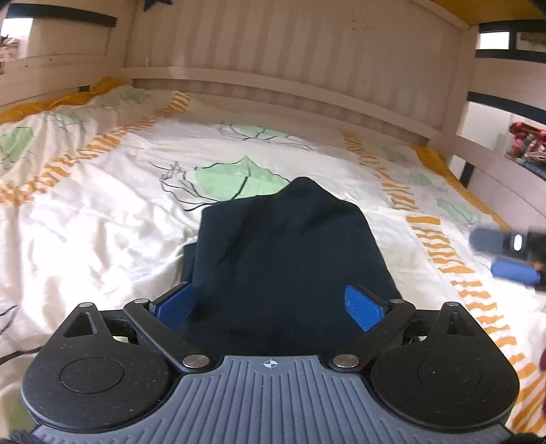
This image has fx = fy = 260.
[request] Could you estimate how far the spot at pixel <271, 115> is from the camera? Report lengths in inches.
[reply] 46.1
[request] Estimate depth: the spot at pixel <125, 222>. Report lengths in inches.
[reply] 12.8
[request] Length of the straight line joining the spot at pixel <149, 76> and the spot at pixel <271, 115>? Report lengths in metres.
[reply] 0.703
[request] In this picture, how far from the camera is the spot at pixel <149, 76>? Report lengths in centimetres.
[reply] 107.0
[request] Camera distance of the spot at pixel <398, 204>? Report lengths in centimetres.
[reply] 59.6
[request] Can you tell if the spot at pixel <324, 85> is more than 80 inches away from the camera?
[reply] Nope
